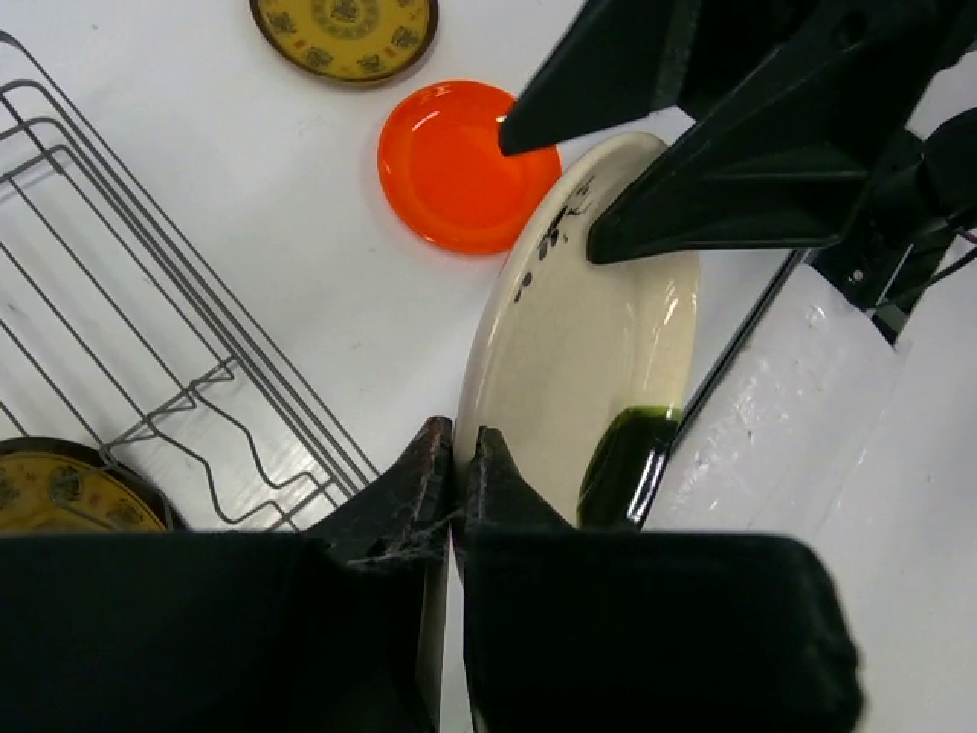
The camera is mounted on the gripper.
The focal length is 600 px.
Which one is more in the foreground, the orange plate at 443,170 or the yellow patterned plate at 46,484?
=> yellow patterned plate
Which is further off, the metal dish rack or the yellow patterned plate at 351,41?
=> yellow patterned plate
